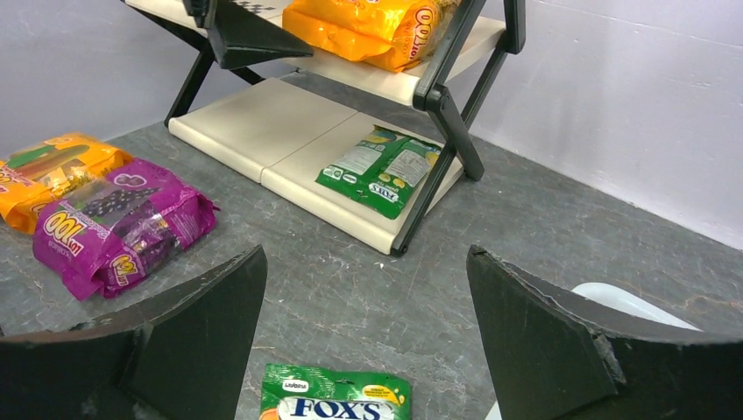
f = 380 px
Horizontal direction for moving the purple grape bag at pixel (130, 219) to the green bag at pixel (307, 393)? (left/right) Right.
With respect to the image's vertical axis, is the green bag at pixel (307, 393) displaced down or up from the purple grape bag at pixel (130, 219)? Down.
